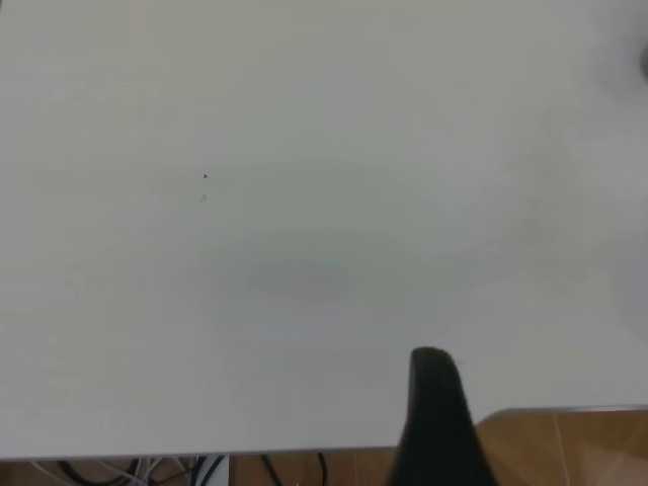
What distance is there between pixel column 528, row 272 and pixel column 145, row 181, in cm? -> The segment joining pixel column 528, row 272 and pixel column 145, row 181 has a length of 33.4 centimeters.
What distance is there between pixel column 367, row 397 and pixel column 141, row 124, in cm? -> The segment joining pixel column 367, row 397 and pixel column 141, row 124 has a length of 31.9 centimeters.
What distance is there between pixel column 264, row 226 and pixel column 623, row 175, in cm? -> The segment joining pixel column 264, row 226 and pixel column 623, row 175 has a length of 31.9 centimeters.
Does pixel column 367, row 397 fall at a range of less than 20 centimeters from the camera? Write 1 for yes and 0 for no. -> 0
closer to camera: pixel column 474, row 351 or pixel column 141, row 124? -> Comparing pixel column 474, row 351 and pixel column 141, row 124, the smaller distance from the camera belongs to pixel column 474, row 351.
